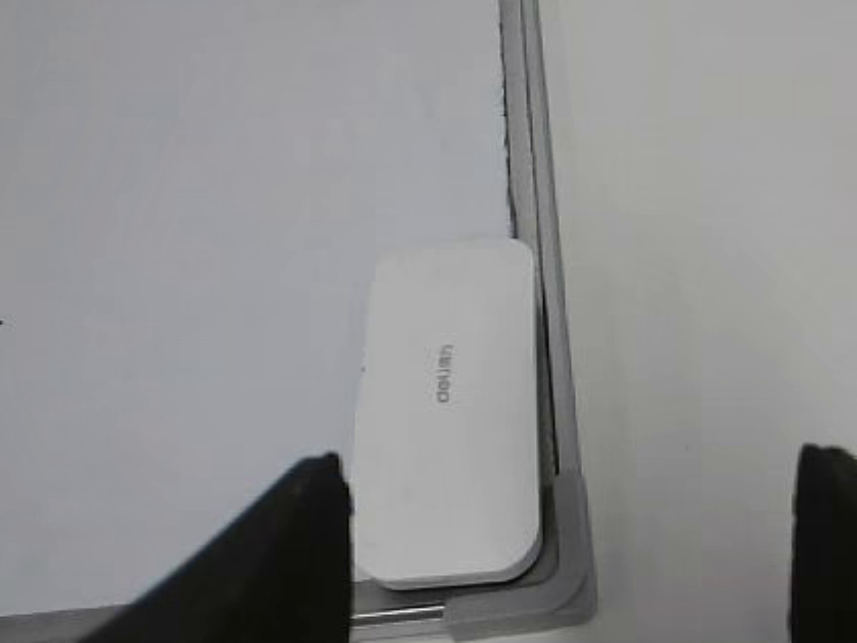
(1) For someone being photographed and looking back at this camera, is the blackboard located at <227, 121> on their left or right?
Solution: Right
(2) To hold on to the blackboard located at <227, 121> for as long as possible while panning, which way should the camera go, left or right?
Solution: Left
